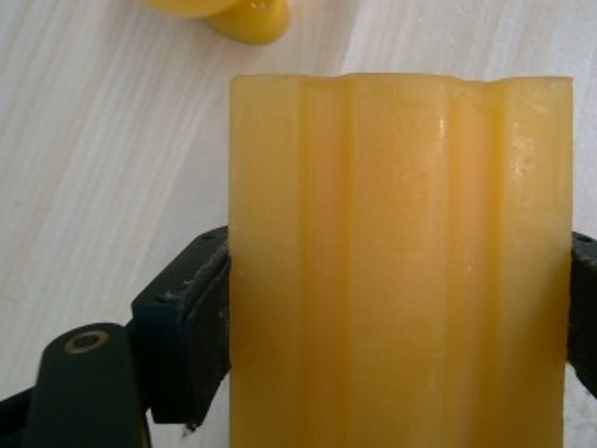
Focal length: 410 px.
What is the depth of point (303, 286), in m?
0.078
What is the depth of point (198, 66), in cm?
18.4
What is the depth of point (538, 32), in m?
0.170
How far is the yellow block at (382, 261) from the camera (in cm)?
8.0
